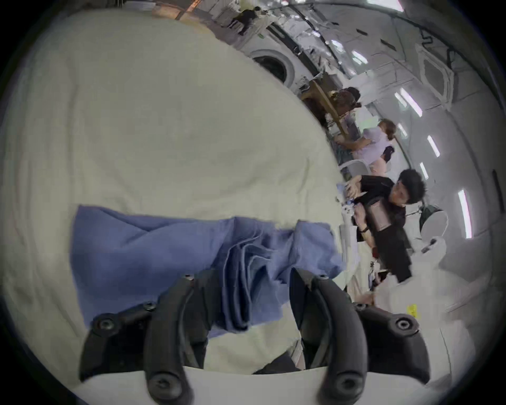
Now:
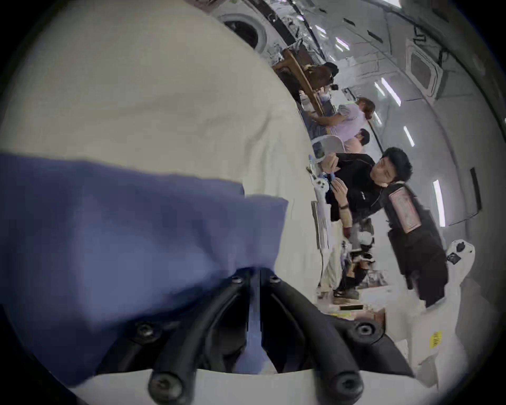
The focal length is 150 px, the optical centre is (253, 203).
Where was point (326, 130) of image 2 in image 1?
[352, 155]
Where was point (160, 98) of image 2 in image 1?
[258, 172]
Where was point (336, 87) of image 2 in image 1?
[359, 105]
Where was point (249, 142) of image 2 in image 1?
[299, 190]
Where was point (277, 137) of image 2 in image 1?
[314, 179]
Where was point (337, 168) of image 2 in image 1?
[363, 193]
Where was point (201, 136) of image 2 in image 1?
[278, 193]
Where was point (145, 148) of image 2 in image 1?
[260, 205]
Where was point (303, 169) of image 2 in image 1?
[332, 200]
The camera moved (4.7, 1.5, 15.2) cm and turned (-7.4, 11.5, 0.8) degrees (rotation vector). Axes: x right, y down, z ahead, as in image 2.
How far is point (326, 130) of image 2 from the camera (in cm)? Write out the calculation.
In image 1: (352, 155)
Lens distortion: too large to triangulate
Depth by eye ≈ 119.1 cm
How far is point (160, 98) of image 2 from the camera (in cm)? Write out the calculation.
In image 1: (258, 172)
Lens distortion: too large to triangulate
Depth by eye ≈ 10.7 cm
